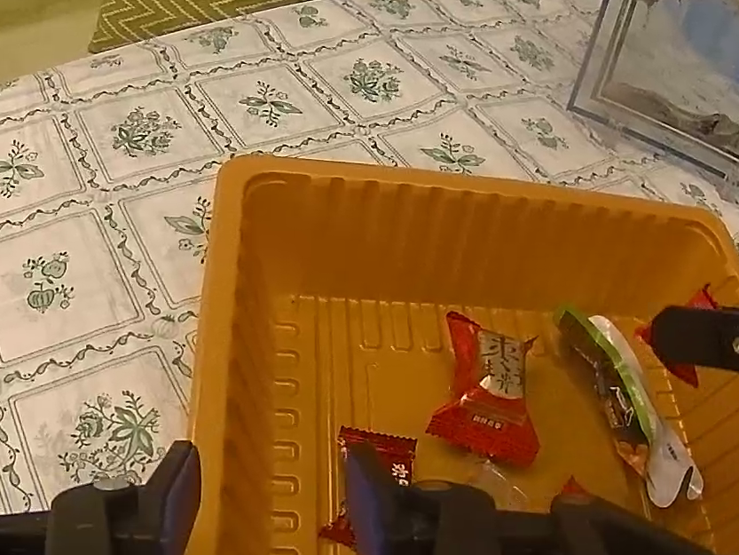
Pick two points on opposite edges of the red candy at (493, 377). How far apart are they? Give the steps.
Real size ≈ 5.3 cm
Opposite edges: (479, 455), (501, 334)
Size in pixels = √((501 − 479)² + (455 − 334)²) = 123 px
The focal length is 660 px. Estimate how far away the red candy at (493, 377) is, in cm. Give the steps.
Depth = focal length × real size / size in pixels = 660 × 5.3 / 123 = 28.4 cm
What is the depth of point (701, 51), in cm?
39.1
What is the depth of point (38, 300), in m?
0.31
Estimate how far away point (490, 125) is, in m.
0.43
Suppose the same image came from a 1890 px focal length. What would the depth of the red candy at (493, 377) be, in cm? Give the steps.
Depth = focal length × real size / size in pixels = 1890 × 5.3 / 123 = 81.4 cm
